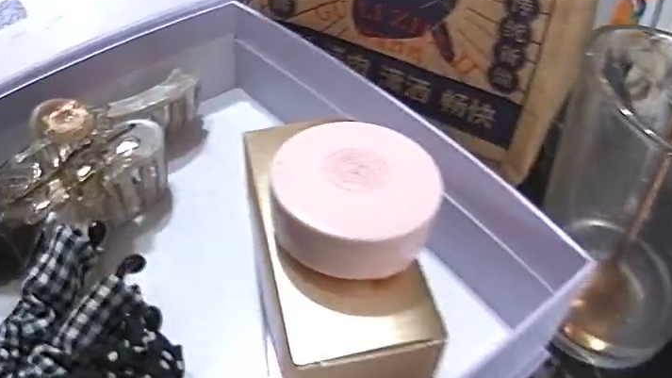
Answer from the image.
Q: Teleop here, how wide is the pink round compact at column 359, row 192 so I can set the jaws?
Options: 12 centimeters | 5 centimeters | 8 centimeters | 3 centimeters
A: 5 centimeters
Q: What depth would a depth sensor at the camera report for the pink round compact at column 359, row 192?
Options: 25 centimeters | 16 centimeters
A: 16 centimeters
